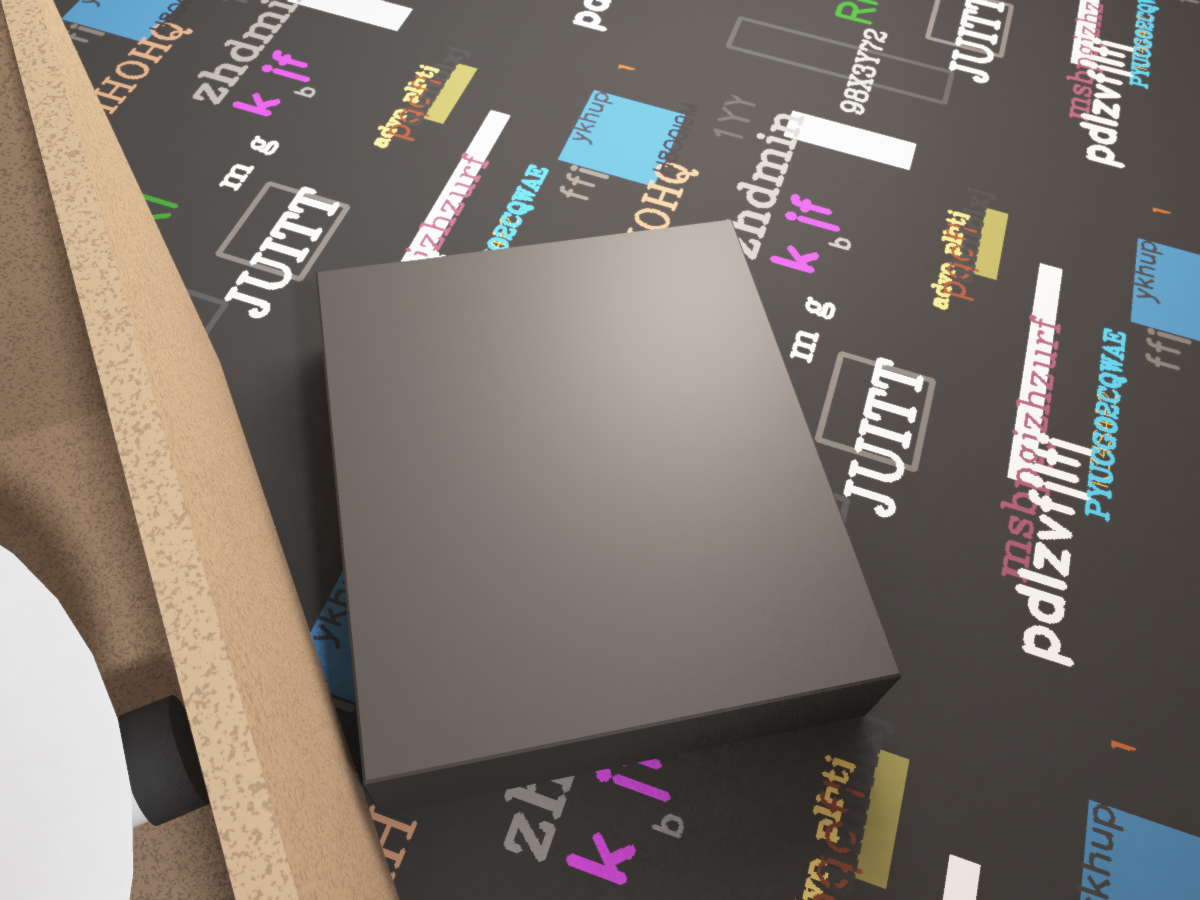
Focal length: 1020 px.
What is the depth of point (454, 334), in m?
0.338
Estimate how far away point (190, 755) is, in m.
0.264
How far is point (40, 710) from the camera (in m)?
0.202
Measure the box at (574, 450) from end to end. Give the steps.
Actual span ≈ 17.7 cm
Endpoints: (532, 245), (638, 761)
Apparent span = √((638 − 532)² + (761 − 245)²) = 527 px
